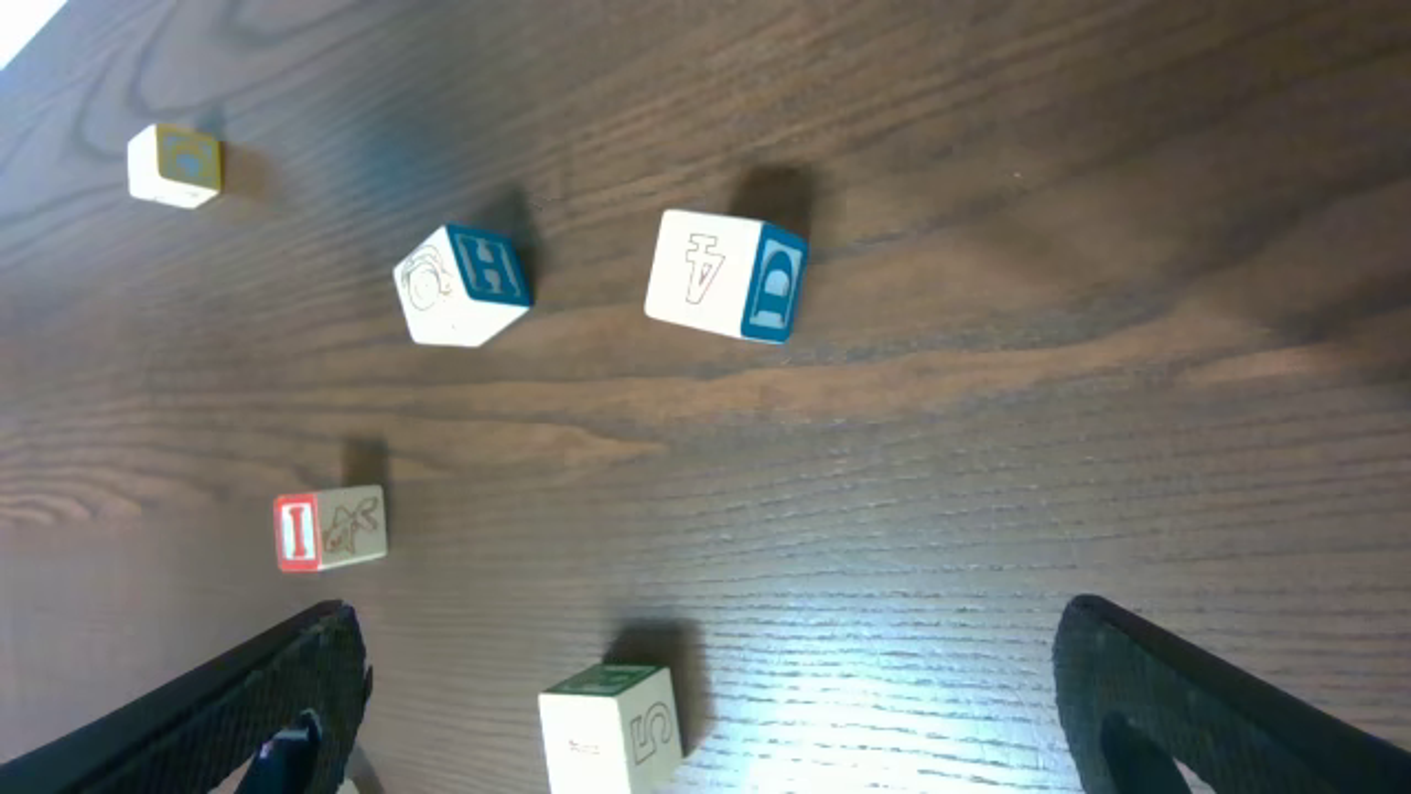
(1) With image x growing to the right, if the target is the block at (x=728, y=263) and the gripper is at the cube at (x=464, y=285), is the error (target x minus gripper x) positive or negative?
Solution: positive
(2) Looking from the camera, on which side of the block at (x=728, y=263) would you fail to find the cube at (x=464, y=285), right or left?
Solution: right
